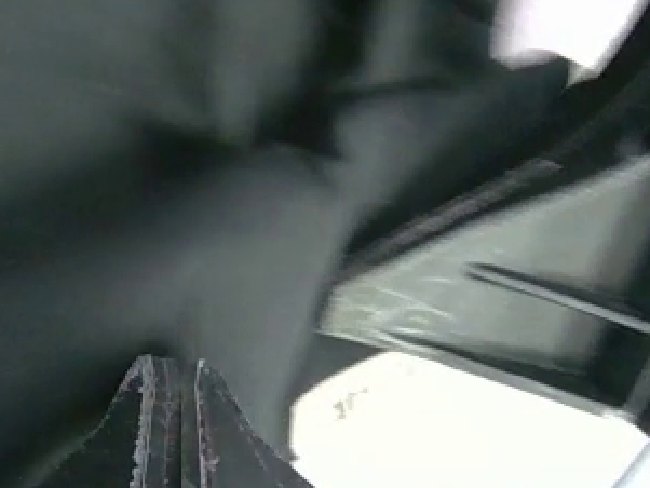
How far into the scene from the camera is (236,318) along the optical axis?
0.178 m

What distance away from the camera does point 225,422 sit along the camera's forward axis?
4.28 inches

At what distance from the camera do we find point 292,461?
23.4 cm

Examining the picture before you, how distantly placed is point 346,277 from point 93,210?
6.7 centimetres

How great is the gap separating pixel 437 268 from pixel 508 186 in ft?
0.091

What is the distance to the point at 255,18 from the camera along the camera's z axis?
0.626 feet

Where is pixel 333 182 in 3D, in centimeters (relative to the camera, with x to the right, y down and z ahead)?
(0.1, -1.4, 19.8)

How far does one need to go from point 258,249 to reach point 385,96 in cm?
5.8

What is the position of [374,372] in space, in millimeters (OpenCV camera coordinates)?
(15, 40, 265)

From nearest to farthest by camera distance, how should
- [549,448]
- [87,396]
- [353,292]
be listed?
1. [87,396]
2. [353,292]
3. [549,448]

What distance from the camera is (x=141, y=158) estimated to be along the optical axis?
168mm

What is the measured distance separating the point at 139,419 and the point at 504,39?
0.677 ft

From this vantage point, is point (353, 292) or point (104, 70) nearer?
point (104, 70)

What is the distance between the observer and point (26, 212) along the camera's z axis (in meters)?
0.148

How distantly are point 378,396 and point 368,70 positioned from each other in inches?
4.19

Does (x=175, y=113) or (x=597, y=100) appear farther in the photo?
(x=597, y=100)

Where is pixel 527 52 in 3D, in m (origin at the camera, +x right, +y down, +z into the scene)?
(0.067, -0.064, 0.299)

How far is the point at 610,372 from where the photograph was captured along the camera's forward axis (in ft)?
0.724

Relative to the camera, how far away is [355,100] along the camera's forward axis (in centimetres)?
20.9

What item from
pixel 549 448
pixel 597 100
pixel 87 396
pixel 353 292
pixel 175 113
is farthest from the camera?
pixel 549 448

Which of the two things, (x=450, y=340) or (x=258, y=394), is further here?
(x=450, y=340)

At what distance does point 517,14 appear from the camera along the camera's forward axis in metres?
0.285

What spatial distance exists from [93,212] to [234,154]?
0.039 metres
